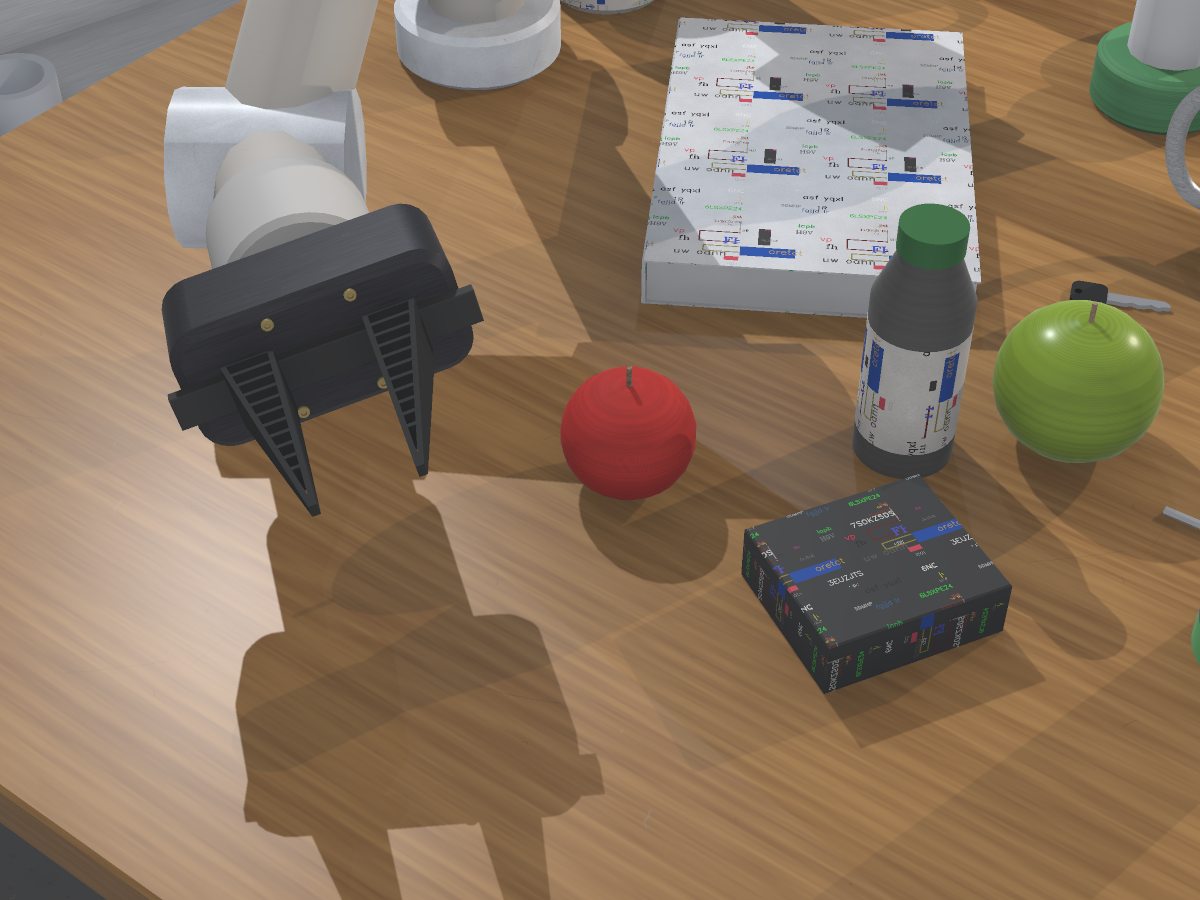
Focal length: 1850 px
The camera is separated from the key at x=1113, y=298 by 94.8cm.
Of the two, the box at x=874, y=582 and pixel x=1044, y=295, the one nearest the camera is the box at x=874, y=582.
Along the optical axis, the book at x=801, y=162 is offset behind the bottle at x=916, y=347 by 19.7cm.
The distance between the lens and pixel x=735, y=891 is 68.6cm.
